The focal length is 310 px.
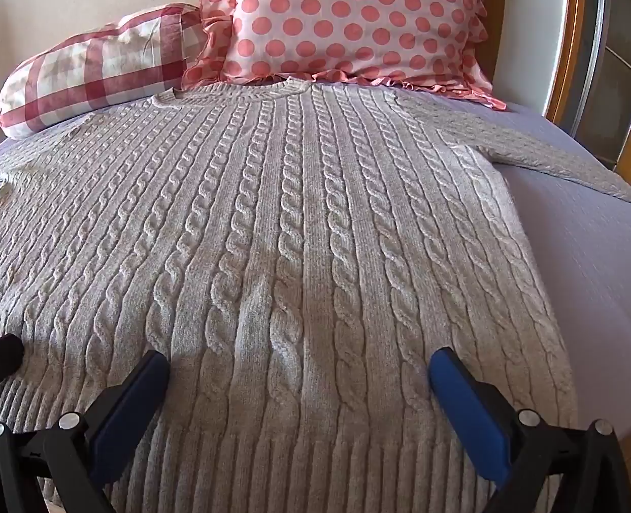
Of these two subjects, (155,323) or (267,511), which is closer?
(267,511)

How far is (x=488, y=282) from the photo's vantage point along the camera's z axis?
13.7cm

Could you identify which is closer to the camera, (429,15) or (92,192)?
(92,192)

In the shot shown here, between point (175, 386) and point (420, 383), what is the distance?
0.089 m

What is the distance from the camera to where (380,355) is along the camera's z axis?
11.1 centimetres

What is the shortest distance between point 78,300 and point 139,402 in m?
0.074

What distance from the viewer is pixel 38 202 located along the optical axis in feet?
0.575

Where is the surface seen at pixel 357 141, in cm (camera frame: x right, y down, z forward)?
(3.4, -9.2, 23.9)

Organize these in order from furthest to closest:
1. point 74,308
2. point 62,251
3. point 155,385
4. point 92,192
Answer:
point 92,192
point 62,251
point 74,308
point 155,385

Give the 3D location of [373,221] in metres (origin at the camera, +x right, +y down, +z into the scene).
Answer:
(0.031, -0.019, 0.165)

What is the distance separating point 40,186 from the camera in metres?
0.194

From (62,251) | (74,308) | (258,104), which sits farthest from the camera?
(258,104)

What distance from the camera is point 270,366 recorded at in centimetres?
10.5

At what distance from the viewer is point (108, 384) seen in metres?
0.093

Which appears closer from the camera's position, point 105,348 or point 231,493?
point 231,493

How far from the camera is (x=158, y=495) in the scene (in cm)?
6.8

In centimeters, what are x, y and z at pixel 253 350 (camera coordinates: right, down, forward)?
(-2.3, 3.4, 10.9)

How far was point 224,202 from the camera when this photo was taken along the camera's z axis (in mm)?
172

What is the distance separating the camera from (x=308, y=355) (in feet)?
0.356

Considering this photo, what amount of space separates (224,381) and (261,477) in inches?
1.45

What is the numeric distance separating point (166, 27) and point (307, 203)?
43.6 centimetres

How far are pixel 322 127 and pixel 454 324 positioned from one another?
20.3 cm

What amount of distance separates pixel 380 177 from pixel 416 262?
0.078 metres
